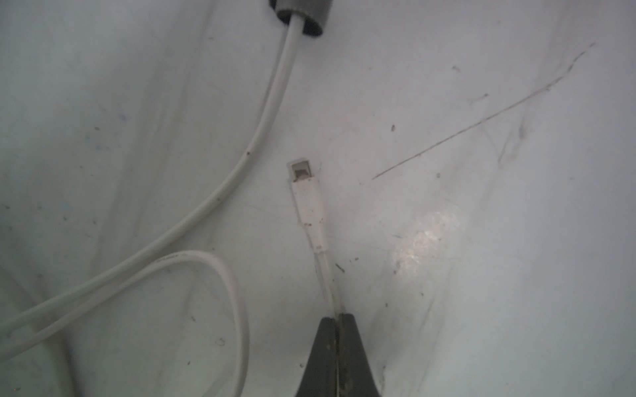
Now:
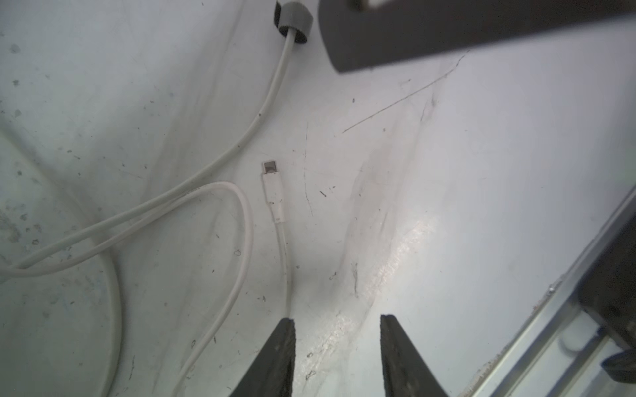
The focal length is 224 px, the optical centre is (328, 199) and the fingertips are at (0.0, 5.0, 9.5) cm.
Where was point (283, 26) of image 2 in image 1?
[284, 10]
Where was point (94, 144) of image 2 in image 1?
[25, 188]
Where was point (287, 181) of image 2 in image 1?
[290, 248]
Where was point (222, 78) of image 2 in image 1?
[190, 93]
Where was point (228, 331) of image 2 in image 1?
out of view
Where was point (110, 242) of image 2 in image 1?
[55, 326]
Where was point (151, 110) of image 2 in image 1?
[97, 141]
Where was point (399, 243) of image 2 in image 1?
[449, 343]
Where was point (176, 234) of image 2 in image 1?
[140, 315]
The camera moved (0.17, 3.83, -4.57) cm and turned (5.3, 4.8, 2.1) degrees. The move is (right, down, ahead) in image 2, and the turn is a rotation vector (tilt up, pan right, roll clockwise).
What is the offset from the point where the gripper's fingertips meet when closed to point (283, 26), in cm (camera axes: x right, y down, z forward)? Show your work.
In image 1: (284, 10)
Lens distortion: small
Corrected for the turn = (284, 10) rotated by (-5.3, -4.8, -2.1) degrees = (262, 42)
Shift in x = 262 − 283 = -21 px
Pixels from centre = 262 − 328 = -66 px
Depth = (focal length × move right − pixels from centre × move ahead) ÷ shift = (224 × 0.17 − (-66) × (-4.57)) ÷ (-21) = (38.08 − 301.62) ÷ (-21) = -263.54 ÷ (-21) = 12.5 cm
Right of the camera ≈ -2.6 cm
Down from the camera ≈ -9.1 cm
Offset = (right, down, depth) − fingertips = (-2.6, -9.1, 12.5) − (0.0, 5.0, 9.5) = (-2.6, -14.1, 3.0) cm
Is that point where the fingertips would close? no
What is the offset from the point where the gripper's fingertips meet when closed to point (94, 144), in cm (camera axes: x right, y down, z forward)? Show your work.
In image 1: (25, 188)
Lens distortion: small
Corrected for the turn = (25, 188) rotated by (-5.3, -4.8, -2.1) degrees = (-36, 222)
Shift in x = -36 − 94 = -130 px
Pixels from centre = -36 − 328 = -364 px
Depth = (focal length × move right − pixels from centre × move ahead) ÷ shift = (224 × 0.17 − (-364) × (-4.57)) ÷ (-130) = (38.08 − 1663.48) ÷ (-130) = -1625.4 ÷ (-130) = 12.5 cm
Right of the camera ≈ -13.2 cm
Down from the camera ≈ -2.9 cm
Offset = (right, down, depth) − fingertips = (-13.2, -2.9, 12.5) − (0.0, 5.0, 9.5) = (-13.2, -7.9, 3.0) cm
Is that point where the fingertips would close? no
